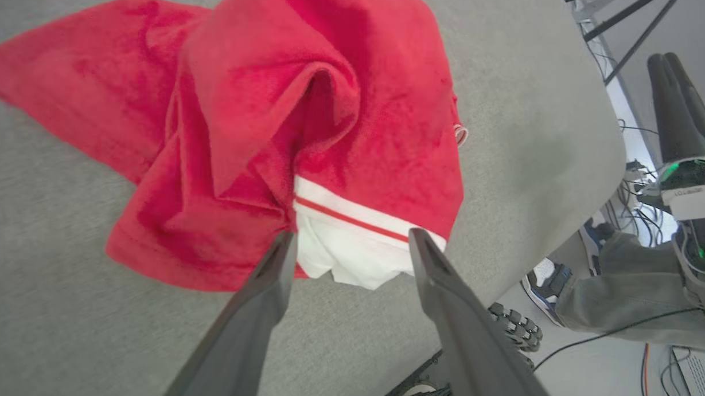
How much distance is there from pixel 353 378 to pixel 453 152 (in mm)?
185

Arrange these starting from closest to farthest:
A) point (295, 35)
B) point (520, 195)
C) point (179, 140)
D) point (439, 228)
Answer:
point (295, 35) → point (179, 140) → point (439, 228) → point (520, 195)

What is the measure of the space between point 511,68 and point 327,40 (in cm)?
32.8

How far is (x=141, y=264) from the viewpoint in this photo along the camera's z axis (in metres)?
0.15

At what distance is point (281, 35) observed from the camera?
0.334ft

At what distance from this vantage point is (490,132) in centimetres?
30.6

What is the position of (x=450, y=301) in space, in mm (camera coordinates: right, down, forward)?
(26, 27, 72)

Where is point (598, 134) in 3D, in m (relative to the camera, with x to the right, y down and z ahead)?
(0.376, -0.097, 0.414)

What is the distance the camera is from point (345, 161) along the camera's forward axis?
151mm

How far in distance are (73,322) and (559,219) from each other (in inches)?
17.90

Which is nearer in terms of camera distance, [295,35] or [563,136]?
[295,35]

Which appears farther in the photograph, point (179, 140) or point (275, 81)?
point (179, 140)

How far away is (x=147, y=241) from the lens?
146 mm

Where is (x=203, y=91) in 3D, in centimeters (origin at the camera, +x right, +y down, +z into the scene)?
(-5.9, -4.2, 11.2)

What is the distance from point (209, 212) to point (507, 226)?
0.932 ft

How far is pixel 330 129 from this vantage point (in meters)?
0.13

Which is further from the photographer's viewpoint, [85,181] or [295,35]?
[85,181]

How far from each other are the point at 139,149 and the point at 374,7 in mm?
148

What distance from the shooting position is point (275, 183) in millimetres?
164

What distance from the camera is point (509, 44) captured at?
0.36 m

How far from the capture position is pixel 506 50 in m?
0.35

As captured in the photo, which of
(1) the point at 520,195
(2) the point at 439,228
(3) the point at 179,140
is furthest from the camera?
(1) the point at 520,195

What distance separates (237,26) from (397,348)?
23.8 centimetres
